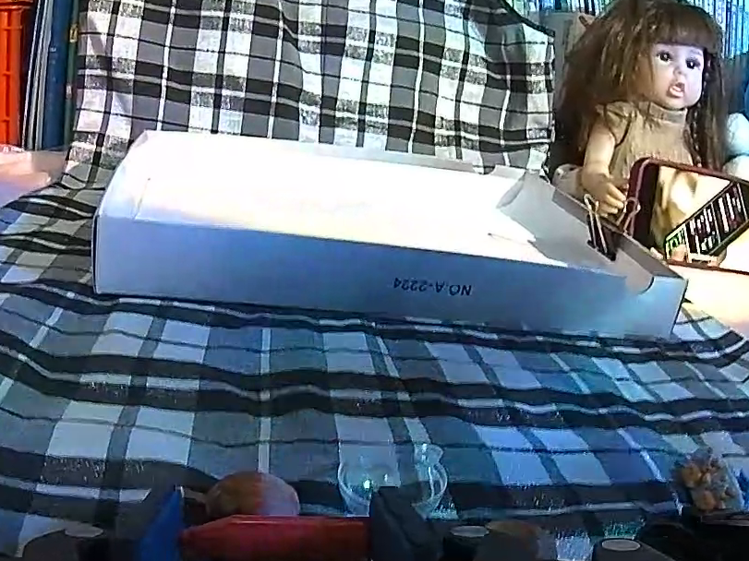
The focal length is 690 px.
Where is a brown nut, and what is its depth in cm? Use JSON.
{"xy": [250, 493], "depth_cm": 17.5}
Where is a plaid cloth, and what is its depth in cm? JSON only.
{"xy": [302, 9], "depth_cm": 50.3}
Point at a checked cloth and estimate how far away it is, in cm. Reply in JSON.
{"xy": [5, 405], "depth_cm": 20.9}
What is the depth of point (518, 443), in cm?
22.4
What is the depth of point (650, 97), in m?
0.496
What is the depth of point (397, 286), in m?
0.302
